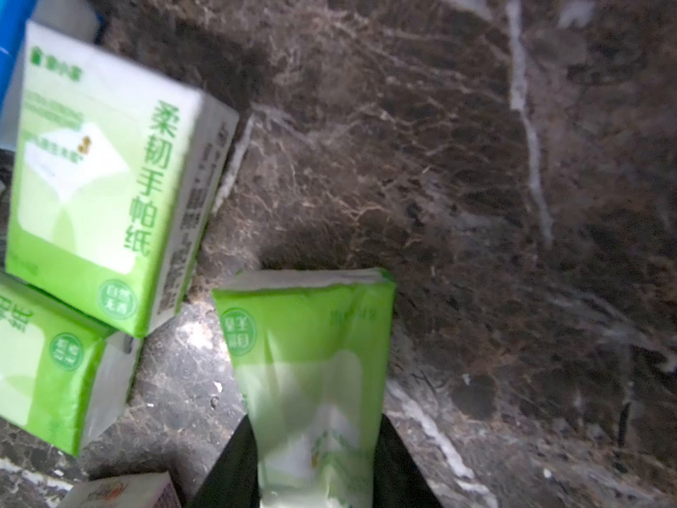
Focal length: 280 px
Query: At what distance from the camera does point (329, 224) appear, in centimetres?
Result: 10 cm
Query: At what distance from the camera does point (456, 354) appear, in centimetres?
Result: 11 cm
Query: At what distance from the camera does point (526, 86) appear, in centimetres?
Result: 9 cm
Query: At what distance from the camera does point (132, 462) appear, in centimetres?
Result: 13 cm
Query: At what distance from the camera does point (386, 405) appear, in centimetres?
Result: 11 cm
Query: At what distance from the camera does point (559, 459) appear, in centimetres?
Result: 11 cm
